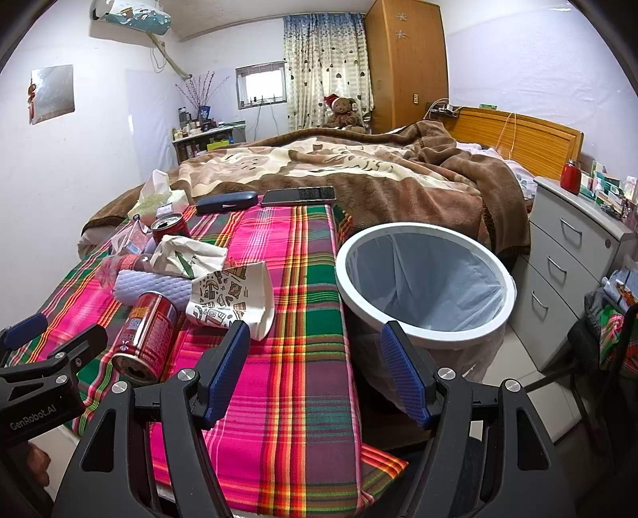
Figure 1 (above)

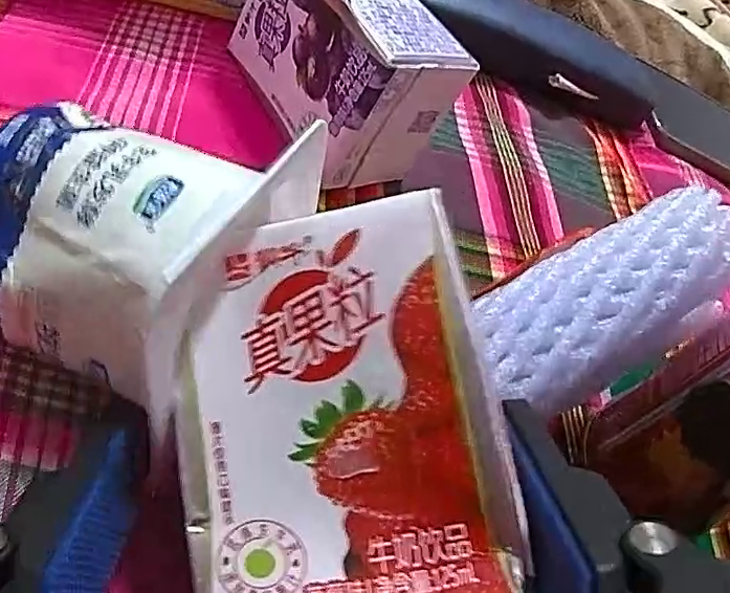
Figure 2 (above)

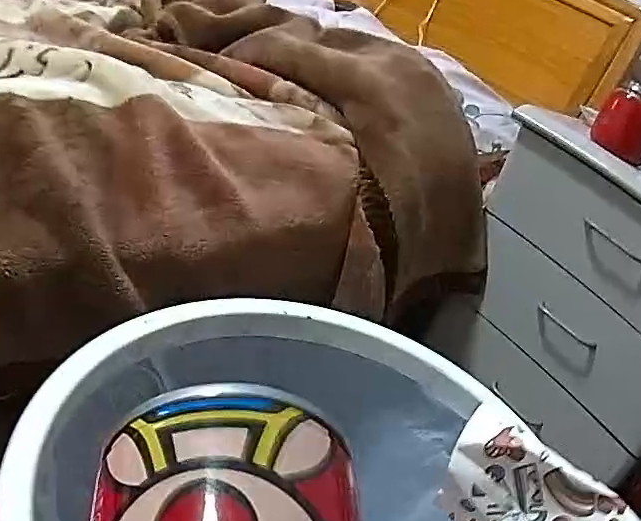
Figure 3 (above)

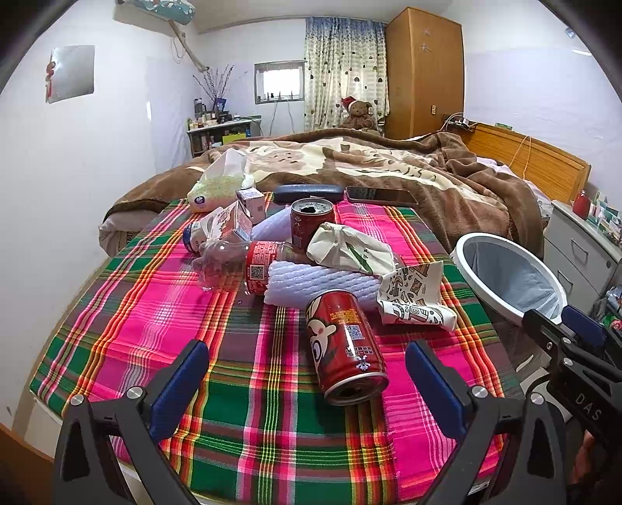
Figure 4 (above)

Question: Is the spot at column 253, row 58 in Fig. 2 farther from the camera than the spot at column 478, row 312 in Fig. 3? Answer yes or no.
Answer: No

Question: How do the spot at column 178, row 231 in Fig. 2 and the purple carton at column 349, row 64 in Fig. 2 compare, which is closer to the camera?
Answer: spot at column 178, row 231 in Fig. 2

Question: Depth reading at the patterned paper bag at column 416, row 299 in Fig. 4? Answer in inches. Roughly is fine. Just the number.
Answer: 9

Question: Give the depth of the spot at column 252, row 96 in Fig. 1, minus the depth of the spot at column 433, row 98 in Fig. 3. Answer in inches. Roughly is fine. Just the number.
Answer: 57

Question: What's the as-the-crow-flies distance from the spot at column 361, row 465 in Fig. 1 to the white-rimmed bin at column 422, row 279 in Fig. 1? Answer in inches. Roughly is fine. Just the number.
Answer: 13

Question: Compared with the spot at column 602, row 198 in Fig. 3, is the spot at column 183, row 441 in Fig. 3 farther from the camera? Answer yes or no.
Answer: No

